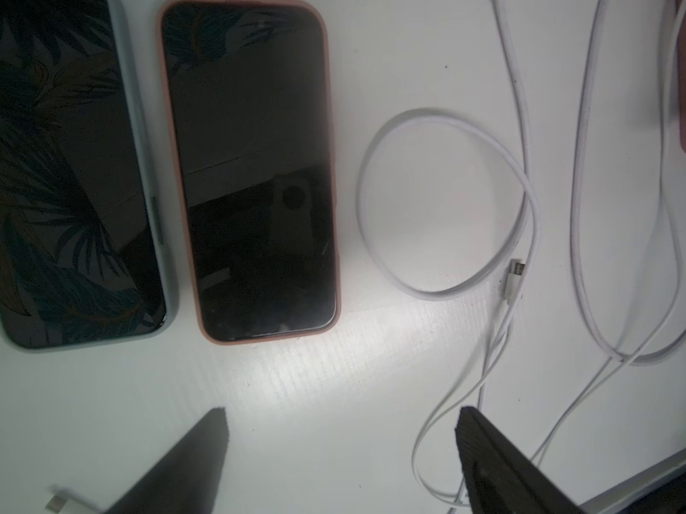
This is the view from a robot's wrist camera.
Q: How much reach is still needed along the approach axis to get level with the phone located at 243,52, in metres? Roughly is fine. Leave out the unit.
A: 0.09
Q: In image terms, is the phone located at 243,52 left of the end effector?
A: yes
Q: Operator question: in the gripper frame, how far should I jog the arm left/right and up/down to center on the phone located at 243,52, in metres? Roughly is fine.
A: left: 0.04, up: 0.11
